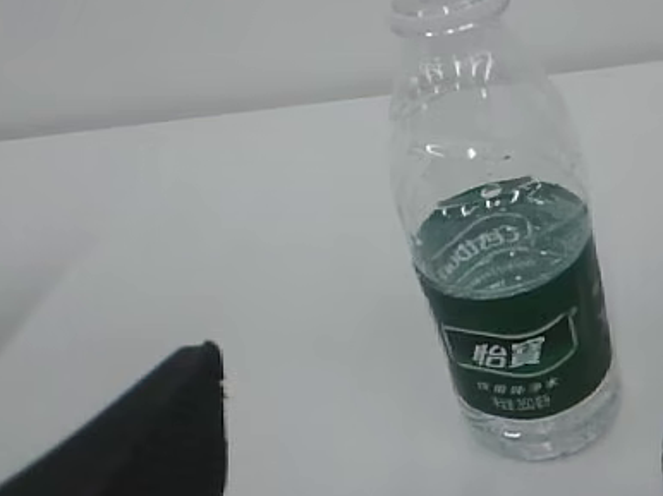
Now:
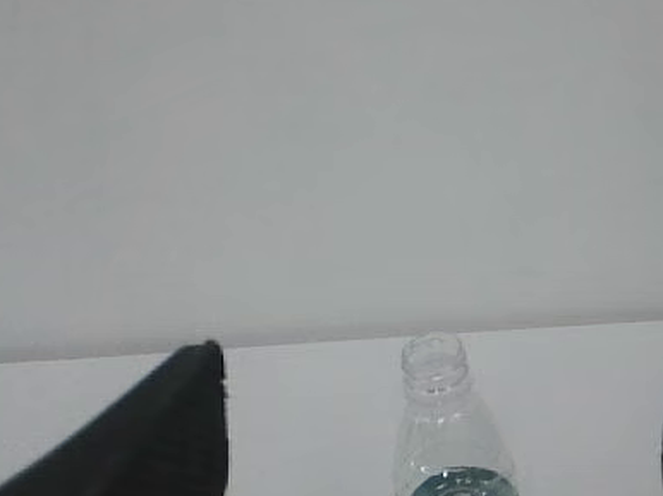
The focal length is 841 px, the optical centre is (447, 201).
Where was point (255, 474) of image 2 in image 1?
[245, 243]
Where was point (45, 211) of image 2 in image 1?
out of view
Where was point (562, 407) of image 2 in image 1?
[644, 147]
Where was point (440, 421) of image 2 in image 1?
[457, 72]
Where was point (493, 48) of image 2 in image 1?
out of view
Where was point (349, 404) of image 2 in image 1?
[365, 162]
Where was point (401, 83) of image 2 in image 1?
out of view
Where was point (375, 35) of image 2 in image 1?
out of view
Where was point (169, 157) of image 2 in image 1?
out of view
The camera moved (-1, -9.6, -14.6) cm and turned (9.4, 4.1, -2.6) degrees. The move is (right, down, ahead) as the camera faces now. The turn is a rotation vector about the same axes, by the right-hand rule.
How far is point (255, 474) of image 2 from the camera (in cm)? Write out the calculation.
In image 1: (245, 243)
Lens distortion: small
Without the rotation = (245, 243) rotated by (-9.4, -4.1, 2.6) degrees = (170, 375)
Disparity in y = 375 - 474 = -99 px
Pixels from centre = 375 - 201 = 174 px
Depth = (focal length · move down - pixels from centre · move ahead) / disparity = (841 · (-9.6) - 174 · (-14.6)) / (-99) = (-8073.6 - (-2540.4)) / (-99) = -5533.2 / (-99) = 55.9 cm
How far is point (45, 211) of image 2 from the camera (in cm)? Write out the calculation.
In image 1: out of view, so can't triangulate
Depth by eye ≈ 66.3 cm
